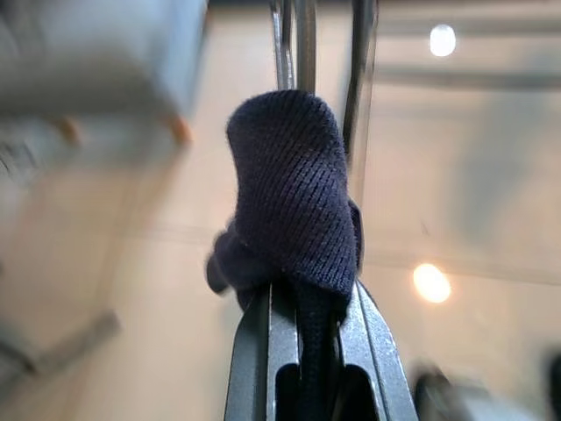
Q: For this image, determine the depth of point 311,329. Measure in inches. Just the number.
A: 3.0
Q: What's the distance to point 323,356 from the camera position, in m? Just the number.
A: 0.076
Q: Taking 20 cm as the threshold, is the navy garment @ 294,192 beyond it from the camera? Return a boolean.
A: False
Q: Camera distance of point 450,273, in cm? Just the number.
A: 72.6
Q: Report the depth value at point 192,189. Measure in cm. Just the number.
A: 92.0
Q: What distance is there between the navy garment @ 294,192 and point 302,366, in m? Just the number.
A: 0.037
